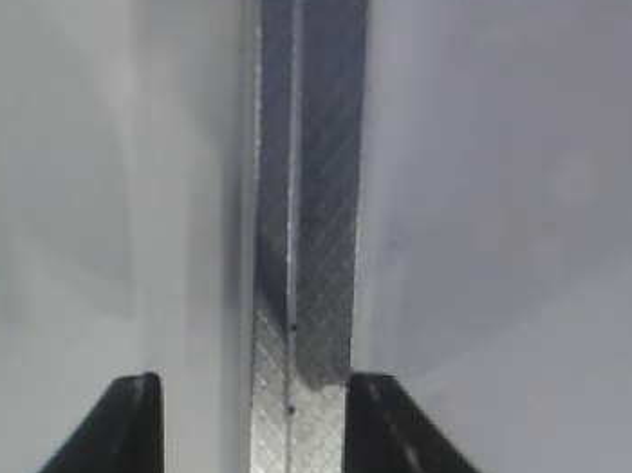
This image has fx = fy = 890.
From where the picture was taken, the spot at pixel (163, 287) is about 14.7 centimetres away.
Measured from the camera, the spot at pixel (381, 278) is 15.2 centimetres away.
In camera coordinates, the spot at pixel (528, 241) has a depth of 15.5 centimetres.
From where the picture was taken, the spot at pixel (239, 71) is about 13.9 centimetres away.
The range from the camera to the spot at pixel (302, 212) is 14.6 centimetres.
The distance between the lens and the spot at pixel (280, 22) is 13.7 centimetres.
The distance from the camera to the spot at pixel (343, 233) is 14.8 centimetres.
